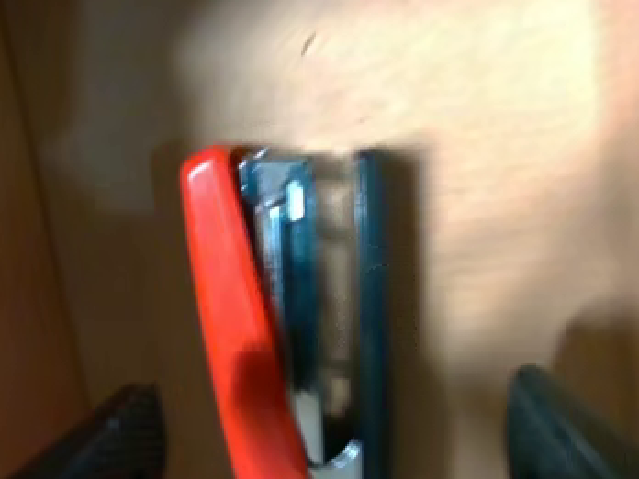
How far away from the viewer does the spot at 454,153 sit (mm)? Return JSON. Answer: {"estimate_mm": 131}
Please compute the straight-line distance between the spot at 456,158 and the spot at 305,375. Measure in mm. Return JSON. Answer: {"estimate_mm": 58}
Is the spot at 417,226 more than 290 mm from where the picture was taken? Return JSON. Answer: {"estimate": false}
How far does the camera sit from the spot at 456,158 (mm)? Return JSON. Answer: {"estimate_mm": 132}
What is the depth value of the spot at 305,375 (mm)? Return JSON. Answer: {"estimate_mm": 129}
